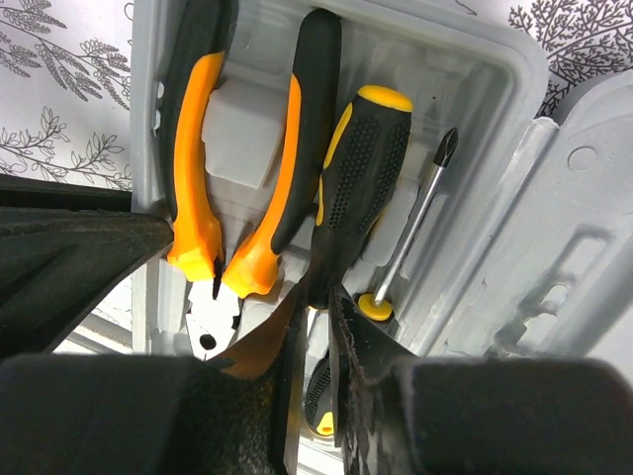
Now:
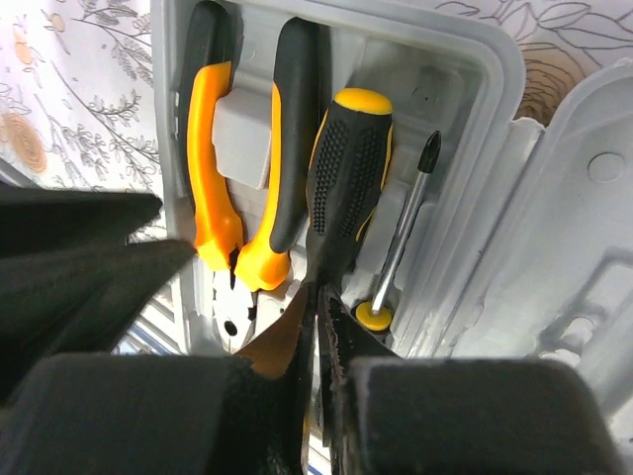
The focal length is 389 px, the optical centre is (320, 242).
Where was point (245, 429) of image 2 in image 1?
on the gripper
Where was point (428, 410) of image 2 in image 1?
on the gripper
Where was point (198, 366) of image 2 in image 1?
on the gripper
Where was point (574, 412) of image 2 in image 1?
on the gripper
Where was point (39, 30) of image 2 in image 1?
out of view
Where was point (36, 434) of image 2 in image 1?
on the gripper
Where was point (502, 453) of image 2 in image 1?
on the gripper
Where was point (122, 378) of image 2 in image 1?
on the gripper
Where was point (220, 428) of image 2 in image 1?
on the gripper
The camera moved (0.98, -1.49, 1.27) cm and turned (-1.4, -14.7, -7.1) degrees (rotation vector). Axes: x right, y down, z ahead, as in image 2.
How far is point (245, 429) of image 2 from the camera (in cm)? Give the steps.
Match in image 1: it moves with the camera, so can't triangulate
Depth by eye ≈ 3.4 cm
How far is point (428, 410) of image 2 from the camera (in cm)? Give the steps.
Match in image 1: it moves with the camera, so can't triangulate
Depth by eye ≈ 3.1 cm
